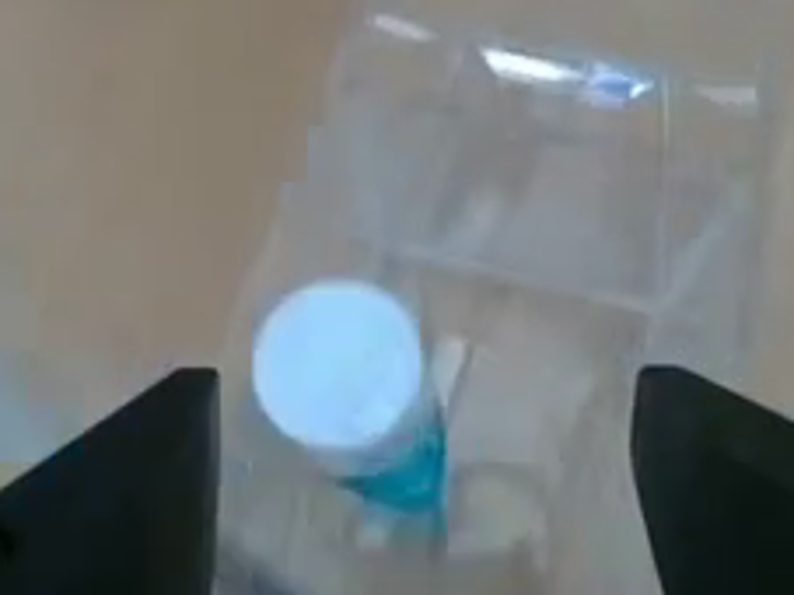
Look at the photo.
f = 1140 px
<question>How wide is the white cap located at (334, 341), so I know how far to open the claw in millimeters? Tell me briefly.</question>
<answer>Somewhere near 22 millimetres.</answer>
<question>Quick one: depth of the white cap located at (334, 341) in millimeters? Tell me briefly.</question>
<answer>About 147 millimetres from the camera.</answer>
